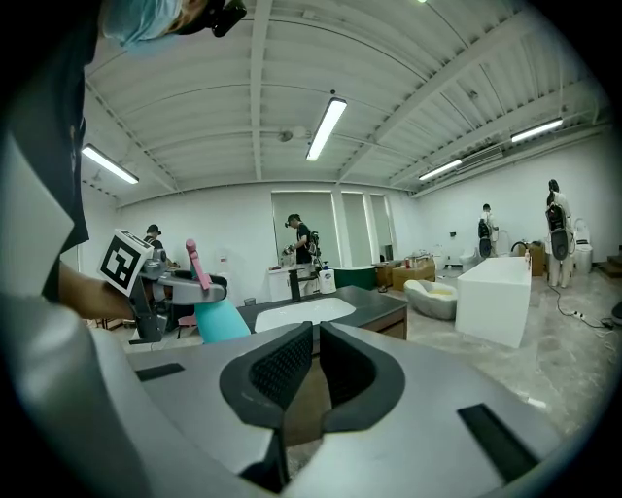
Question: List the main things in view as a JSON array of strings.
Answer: ["gripper jaws", "black-and-white square marker", "sink basin", "countertop", "faucet", "bathtub", "cardboard boxes", "people", "ceiling lights"]

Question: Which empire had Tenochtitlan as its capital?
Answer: The Aztec Empire

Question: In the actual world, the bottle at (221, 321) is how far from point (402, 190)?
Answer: roughly 18.6ft

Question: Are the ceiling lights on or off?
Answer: On

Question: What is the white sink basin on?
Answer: The white sink basin is on a dark countertop.

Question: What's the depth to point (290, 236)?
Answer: roughly 11.1ft

